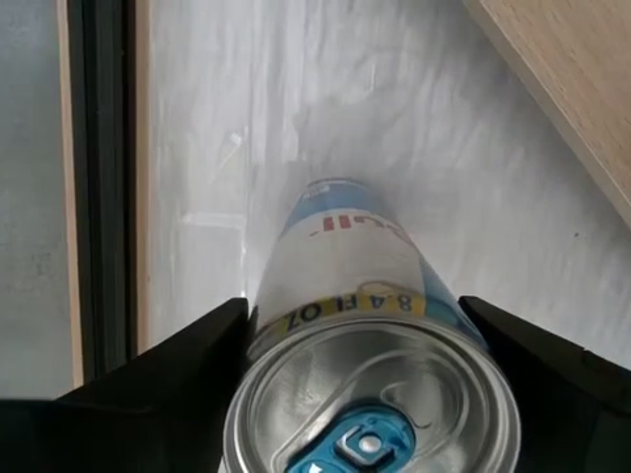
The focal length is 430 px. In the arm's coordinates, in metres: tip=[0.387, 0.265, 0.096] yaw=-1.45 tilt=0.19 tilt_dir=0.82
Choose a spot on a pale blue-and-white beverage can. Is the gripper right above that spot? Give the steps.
Pale blue-and-white beverage can: pixel (363, 348)
Going straight down, the gripper lands at: (346, 314)
Gap right in the image ≈ 0.004 m
Gap up in the image ≈ 0.010 m (measured in the arm's xy plane; from this camera angle, the point appears below the landing spot)
Image right, in the arm's axes = (cos(yaw), sin(yaw)) = (cos(-1.45), sin(-1.45)) = (0.121, -0.993)
Image up, in the arm's axes = (-sin(yaw), cos(yaw)) = (0.993, 0.121)
Move = gap right × image right + gap up × image up = 0.004 × (0.121, -0.993) + 0.010 × (0.993, 0.121) = (0.010, -0.003) m
Target = tip + move = (0.387, 0.265) + (0.010, -0.003) = (0.397, 0.262) m
Length of the move = √(0.010² + (-0.003)²) = 0.010 m
Lined up (within 0.02 m)? 0.010 < 0.02, so yes
